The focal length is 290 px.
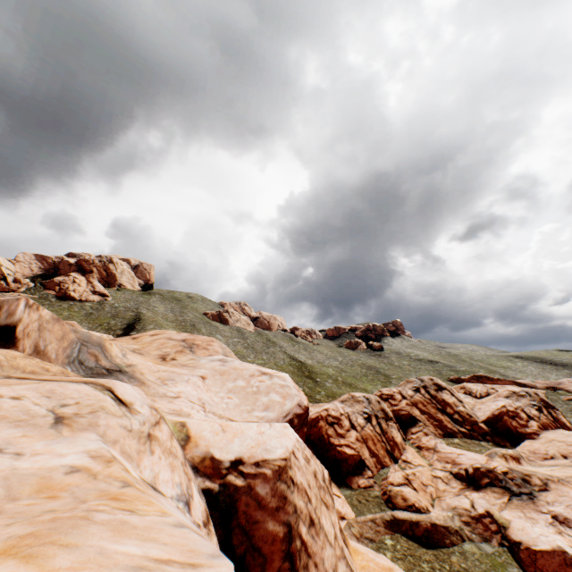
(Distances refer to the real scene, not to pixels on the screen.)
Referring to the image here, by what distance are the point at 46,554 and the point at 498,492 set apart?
1591 inches

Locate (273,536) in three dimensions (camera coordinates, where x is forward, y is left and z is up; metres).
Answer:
(8.90, 0.40, -7.80)

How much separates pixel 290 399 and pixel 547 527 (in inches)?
1033

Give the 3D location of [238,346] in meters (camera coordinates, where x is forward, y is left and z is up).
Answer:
(75.69, 12.65, -15.97)

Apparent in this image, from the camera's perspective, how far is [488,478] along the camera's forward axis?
30.3 meters

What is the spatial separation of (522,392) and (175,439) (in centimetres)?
6021

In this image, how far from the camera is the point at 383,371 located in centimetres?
7388

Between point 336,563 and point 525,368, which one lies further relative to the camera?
point 525,368

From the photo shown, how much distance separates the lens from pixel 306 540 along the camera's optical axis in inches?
368

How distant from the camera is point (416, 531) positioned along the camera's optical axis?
971 inches

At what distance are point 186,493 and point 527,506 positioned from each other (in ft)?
116

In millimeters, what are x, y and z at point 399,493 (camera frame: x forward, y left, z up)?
(28578, -11297, -20764)

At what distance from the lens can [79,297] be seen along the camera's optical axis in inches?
3022

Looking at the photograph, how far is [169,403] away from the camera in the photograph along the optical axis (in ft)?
44.5

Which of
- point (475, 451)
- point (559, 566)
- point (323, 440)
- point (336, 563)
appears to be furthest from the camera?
point (475, 451)

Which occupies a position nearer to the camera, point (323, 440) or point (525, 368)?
point (323, 440)

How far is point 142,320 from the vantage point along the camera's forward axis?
231 feet

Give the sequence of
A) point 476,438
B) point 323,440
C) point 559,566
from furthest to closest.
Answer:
point 476,438, point 323,440, point 559,566

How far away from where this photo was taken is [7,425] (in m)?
5.29

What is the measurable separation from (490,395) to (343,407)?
3972 centimetres

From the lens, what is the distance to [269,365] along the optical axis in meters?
67.1

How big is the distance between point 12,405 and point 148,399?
377cm

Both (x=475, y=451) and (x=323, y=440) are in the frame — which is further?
(x=475, y=451)
